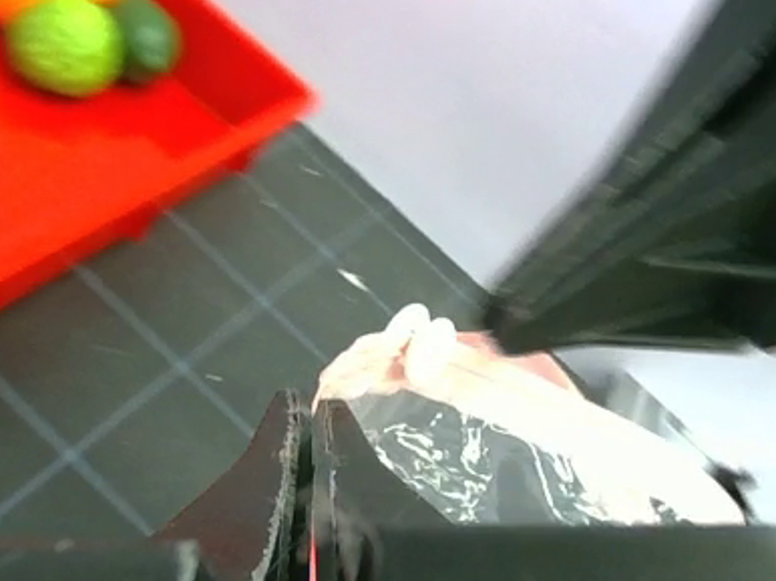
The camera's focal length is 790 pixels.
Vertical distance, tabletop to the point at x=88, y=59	5.3 cm
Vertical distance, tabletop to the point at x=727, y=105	35.4 cm
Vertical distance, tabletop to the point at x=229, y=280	0.0 cm
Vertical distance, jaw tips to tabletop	28.6 cm
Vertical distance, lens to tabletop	39.1 cm
